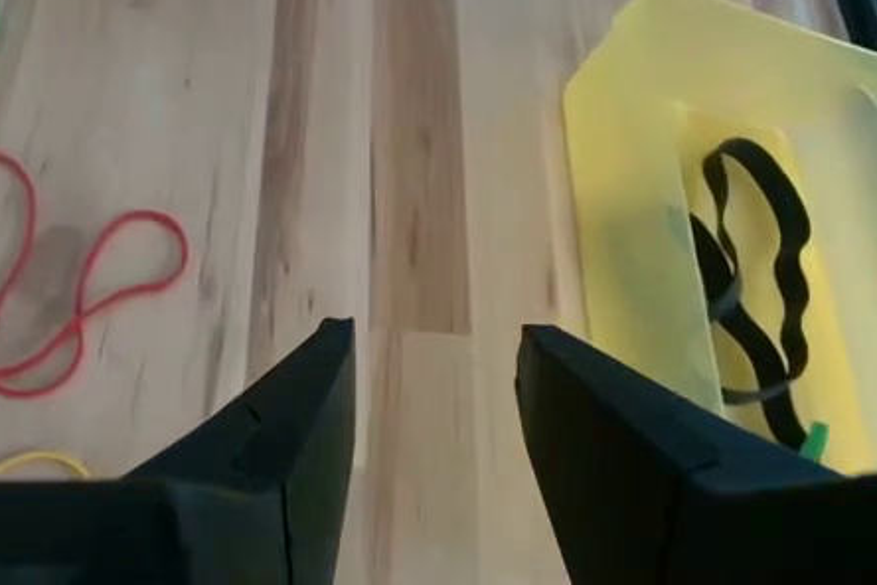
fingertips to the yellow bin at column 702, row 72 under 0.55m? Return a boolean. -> true
